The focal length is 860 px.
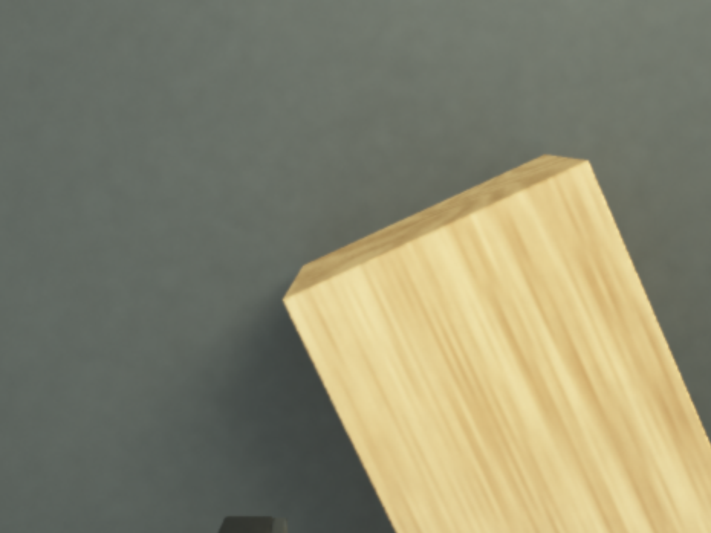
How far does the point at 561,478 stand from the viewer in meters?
0.15

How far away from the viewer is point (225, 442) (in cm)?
19.4

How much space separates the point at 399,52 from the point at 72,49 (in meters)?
0.07

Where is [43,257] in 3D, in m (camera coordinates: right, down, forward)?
(-0.068, -0.002, 0.189)

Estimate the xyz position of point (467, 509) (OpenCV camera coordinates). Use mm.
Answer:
(20, 43, 153)

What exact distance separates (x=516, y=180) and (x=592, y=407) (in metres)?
0.04

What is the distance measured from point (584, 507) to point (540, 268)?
44 mm

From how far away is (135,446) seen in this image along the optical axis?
0.20 metres

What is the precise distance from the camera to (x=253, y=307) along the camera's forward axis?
0.19m

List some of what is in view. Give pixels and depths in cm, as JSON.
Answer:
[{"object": "block", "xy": [526, 411], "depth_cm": 15.0}]

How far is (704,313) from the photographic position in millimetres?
186

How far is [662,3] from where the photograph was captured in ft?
0.58

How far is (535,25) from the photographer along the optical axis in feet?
0.58

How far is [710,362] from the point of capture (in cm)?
18.8
